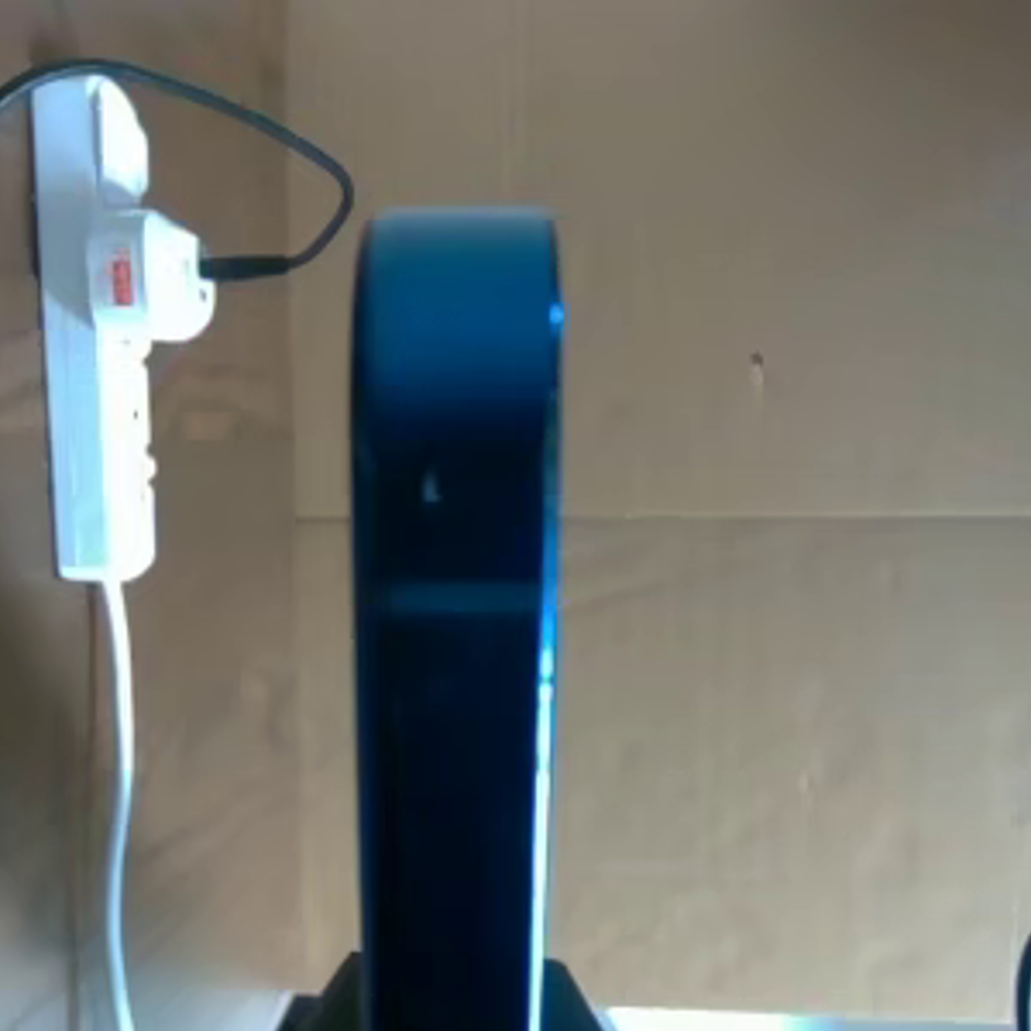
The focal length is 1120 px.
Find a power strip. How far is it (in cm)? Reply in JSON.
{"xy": [128, 297], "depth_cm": 44.2}
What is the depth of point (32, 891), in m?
0.454
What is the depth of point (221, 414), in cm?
70.8
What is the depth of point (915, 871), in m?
0.901
